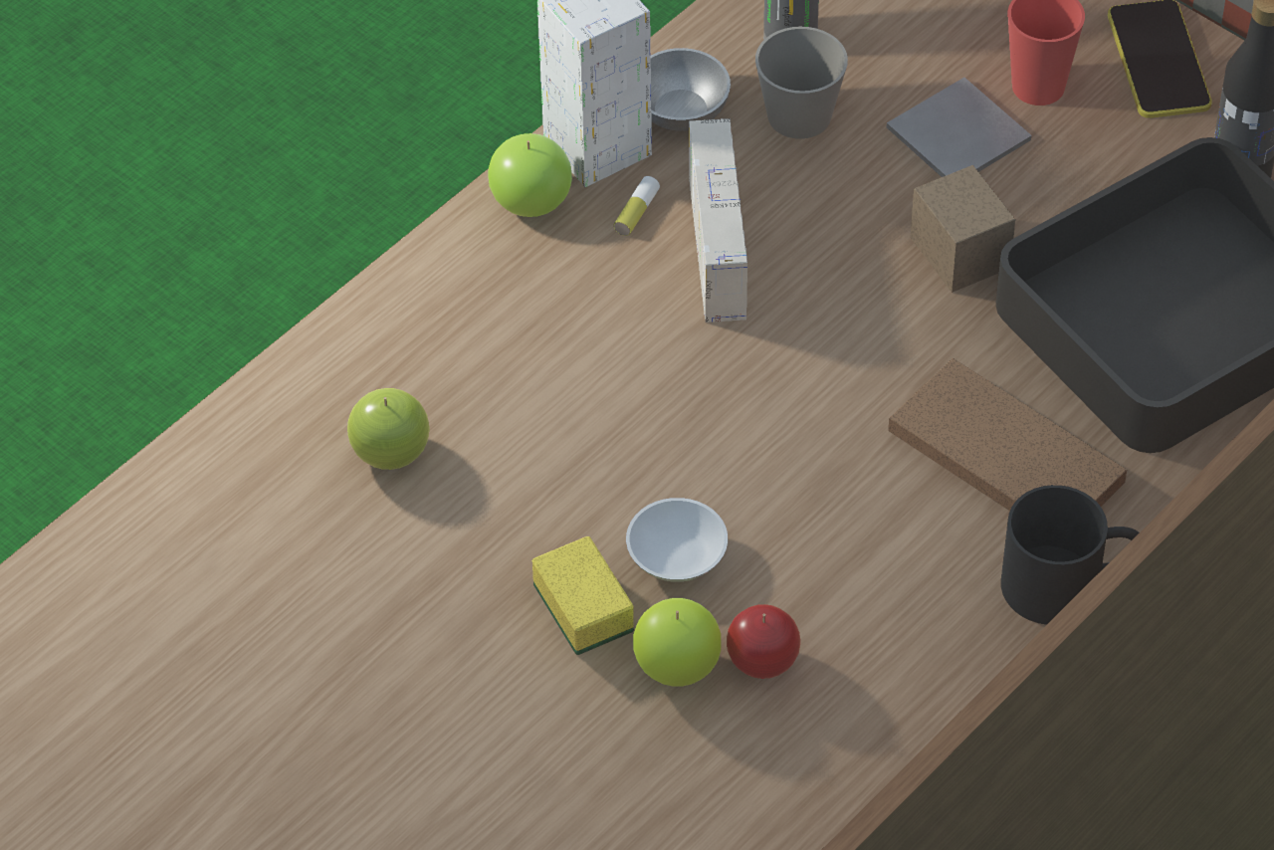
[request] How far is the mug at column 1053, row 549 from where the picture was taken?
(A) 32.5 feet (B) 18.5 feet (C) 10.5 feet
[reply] (C)
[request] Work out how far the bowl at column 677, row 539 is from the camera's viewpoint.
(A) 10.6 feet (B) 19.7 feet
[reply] (A)
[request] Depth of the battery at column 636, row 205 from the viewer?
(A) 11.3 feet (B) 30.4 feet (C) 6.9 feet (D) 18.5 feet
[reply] (A)
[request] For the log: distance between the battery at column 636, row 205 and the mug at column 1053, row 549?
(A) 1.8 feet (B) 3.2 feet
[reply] (A)
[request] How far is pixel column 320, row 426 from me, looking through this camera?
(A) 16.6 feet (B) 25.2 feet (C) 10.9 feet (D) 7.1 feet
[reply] (C)
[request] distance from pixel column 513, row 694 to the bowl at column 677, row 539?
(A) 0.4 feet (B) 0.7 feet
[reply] (B)
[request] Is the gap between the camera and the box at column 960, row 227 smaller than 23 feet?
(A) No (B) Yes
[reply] (B)
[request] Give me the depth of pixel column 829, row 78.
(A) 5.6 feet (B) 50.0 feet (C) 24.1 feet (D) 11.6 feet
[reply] (D)
